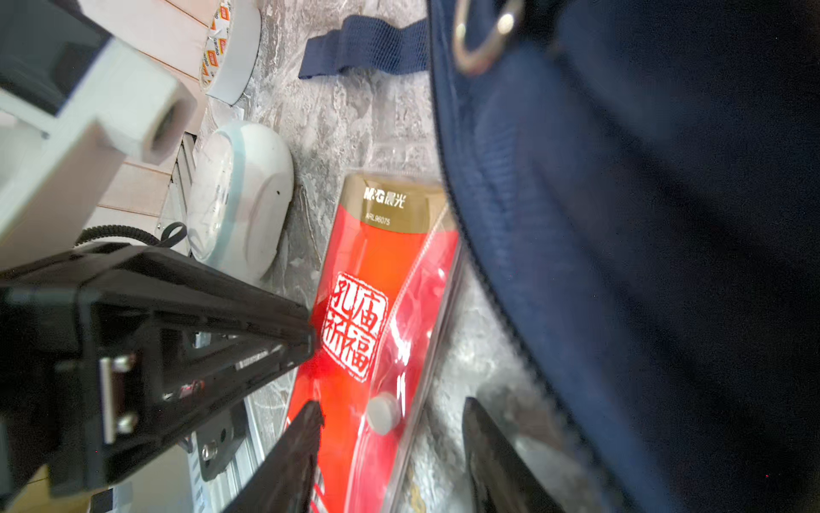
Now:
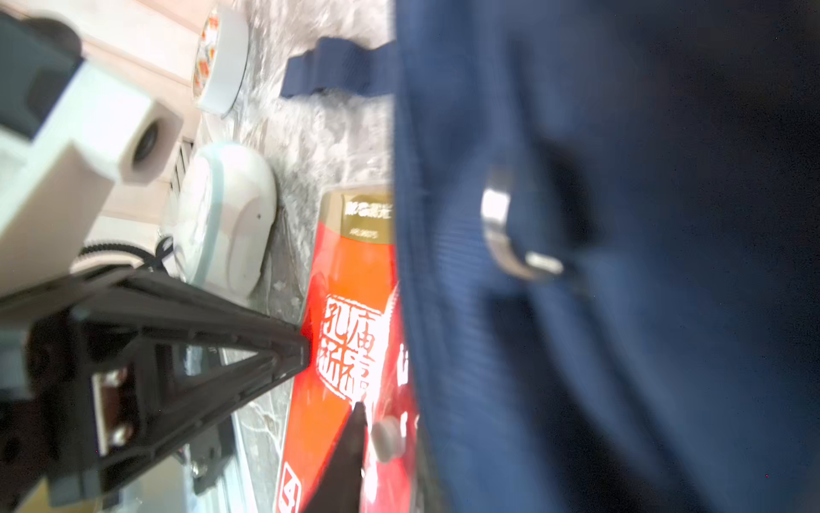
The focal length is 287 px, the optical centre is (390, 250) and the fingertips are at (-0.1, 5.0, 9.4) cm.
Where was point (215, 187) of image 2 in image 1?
[234, 162]
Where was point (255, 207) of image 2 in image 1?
[274, 184]
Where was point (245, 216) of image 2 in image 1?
[265, 191]
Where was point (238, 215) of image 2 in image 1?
[258, 189]
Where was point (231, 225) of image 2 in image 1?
[251, 199]
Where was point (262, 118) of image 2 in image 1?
[277, 102]
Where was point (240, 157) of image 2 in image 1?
[258, 134]
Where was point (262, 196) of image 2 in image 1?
[281, 172]
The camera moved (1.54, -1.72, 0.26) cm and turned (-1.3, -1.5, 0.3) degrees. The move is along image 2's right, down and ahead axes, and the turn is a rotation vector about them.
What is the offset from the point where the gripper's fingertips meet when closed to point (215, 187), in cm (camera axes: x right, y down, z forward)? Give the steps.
In image 1: (234, 162)
Lens distortion: small
Corrected for the turn = (234, 162) rotated by (1.3, 1.5, -0.3) degrees = (242, 157)
Parallax in y = 157 - 187 = -30 px
Pixels from centre = 157 - 250 = -93 px
Depth = (focal length · move down - pixels from centre · move ahead) / parallax = (287 · (-1.72) - (-93) · 0.26) / (-30) = (-493.64 - (-24.18)) / (-30) = -469.46 / (-30) = 15.6 cm
Right of the camera ≈ -9.5 cm
Down from the camera ≈ -3.2 cm
Offset = (right, down, depth) - fingertips = (-9.5, -3.2, 15.6) - (-0.1, 5.0, 9.4) = (-9.4, -8.2, 6.2) cm
Would the fingertips close on that exact spot? no
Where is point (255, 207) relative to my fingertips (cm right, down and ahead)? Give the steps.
In image 1: (274, 184)
Lens distortion: small
Corrected for the turn = (274, 184) rotated by (1.3, 1.5, -0.3) degrees = (282, 178)
Parallax in y = 178 - 207 = -29 px
Pixels from centre = 178 - 250 = -72 px
Depth = (focal length · move down - pixels from centre · move ahead) / parallax = (287 · (-1.72) - (-72) · 0.26) / (-29) = (-493.64 - (-18.72)) / (-29) = -474.92 / (-29) = 16.4 cm
Right of the camera ≈ -7.7 cm
Down from the camera ≈ -2.3 cm
Offset = (right, down, depth) - fingertips = (-7.7, -2.3, 16.4) - (-0.1, 5.0, 9.4) = (-7.6, -7.3, 7.0) cm
Would the fingertips close on that exact spot? no
